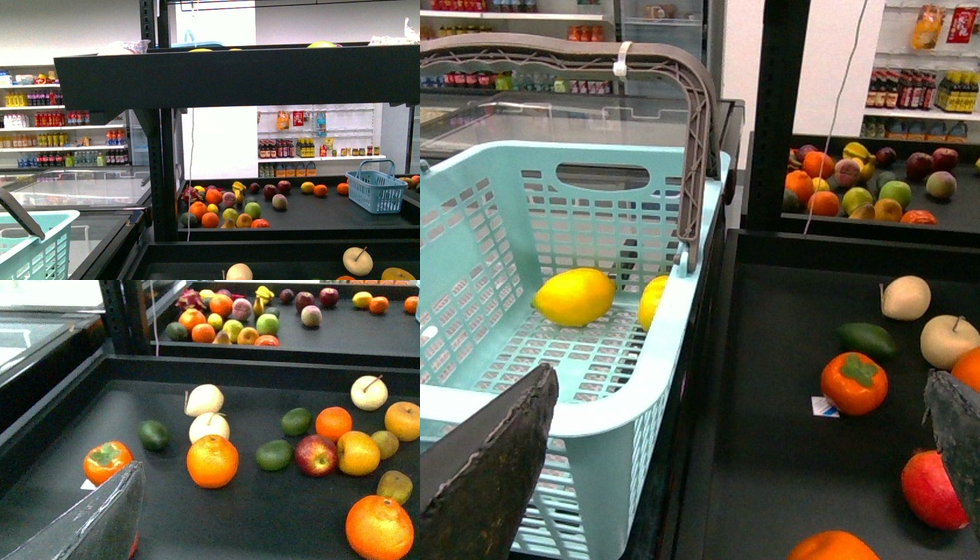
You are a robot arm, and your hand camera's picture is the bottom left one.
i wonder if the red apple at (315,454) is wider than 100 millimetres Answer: No.
